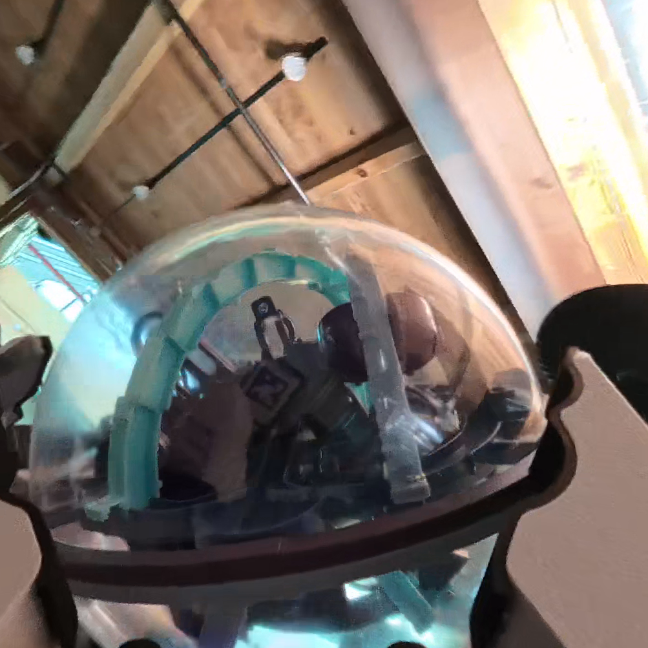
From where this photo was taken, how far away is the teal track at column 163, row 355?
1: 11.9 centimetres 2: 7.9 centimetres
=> 1
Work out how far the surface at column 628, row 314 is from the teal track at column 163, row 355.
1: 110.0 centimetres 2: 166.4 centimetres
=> 1
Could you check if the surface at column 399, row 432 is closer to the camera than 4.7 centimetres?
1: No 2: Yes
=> 1
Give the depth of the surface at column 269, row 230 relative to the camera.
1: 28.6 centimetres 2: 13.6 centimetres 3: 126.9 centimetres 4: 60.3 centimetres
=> 2
